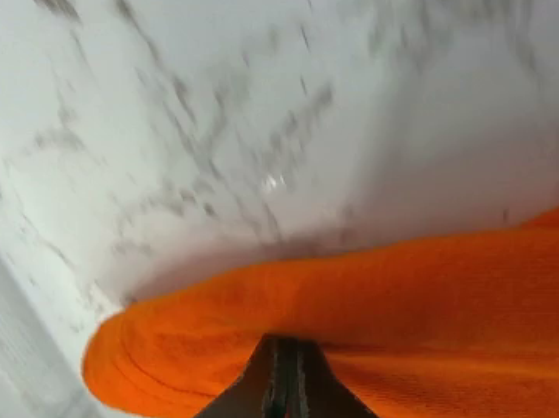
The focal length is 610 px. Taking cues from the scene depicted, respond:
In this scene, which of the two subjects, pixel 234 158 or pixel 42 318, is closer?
pixel 234 158

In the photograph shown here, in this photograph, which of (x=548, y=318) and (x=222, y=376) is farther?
(x=222, y=376)

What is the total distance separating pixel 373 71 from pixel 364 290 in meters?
0.041

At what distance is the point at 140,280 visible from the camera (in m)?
0.170

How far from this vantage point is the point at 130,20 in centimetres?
10.7

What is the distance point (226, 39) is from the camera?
3.93 inches

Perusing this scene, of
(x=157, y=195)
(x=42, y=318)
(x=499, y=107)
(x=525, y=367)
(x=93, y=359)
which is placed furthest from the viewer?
(x=42, y=318)

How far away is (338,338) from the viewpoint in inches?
4.75

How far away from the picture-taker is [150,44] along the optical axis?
0.108 meters

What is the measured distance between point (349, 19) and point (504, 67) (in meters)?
0.022

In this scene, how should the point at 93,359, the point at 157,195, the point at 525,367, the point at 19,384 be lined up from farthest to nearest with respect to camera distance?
the point at 19,384
the point at 93,359
the point at 157,195
the point at 525,367

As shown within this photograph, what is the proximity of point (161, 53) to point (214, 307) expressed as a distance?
2.31 inches

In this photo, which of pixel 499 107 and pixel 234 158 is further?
pixel 234 158

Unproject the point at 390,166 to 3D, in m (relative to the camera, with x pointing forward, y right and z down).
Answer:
(0.101, 0.018, -0.007)

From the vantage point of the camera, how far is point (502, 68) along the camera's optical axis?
8.2 cm

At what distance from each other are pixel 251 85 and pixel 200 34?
11 mm

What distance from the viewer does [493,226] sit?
10.0cm

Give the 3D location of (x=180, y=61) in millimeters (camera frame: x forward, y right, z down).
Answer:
(108, -17, -25)

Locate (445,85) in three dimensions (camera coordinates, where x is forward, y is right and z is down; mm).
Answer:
(87, 23, -17)

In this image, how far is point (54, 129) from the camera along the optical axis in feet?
0.455

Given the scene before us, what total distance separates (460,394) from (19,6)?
11.3cm

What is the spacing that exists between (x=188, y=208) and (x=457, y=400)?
70 millimetres

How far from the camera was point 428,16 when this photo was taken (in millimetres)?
82
